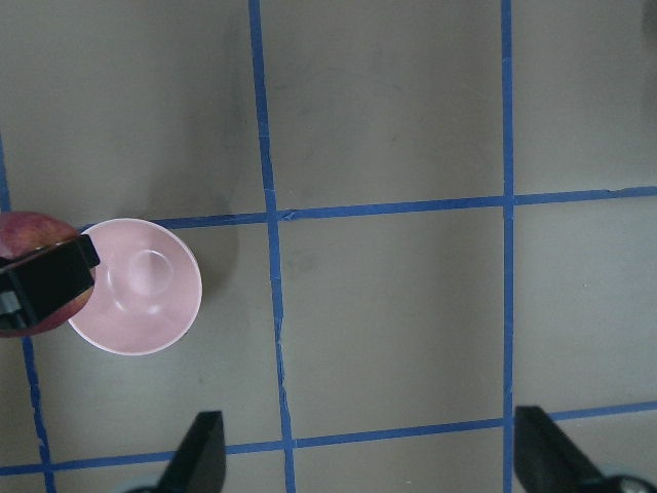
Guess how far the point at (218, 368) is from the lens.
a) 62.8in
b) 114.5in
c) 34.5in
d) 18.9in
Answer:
d)
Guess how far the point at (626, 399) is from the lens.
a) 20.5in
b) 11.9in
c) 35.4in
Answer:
a)
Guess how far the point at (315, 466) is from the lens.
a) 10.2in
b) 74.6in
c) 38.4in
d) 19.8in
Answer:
d)
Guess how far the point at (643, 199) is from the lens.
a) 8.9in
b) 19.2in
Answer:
b)
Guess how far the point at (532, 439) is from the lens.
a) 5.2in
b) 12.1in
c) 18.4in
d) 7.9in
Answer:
a)
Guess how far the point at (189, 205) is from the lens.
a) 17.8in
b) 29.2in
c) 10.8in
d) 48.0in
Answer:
a)
